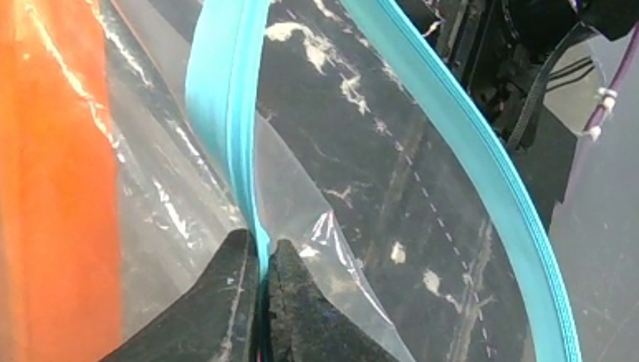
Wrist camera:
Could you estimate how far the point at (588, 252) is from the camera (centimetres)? 54.3
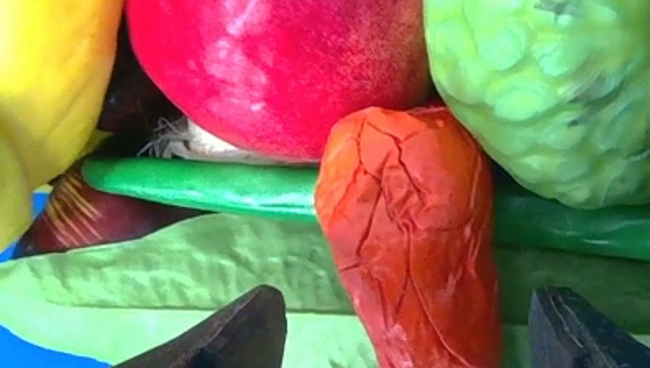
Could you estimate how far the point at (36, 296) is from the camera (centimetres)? 21.0
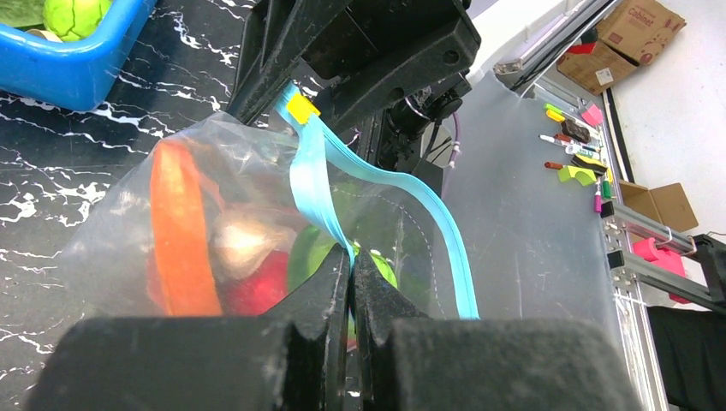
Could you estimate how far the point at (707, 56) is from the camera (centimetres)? 213.8
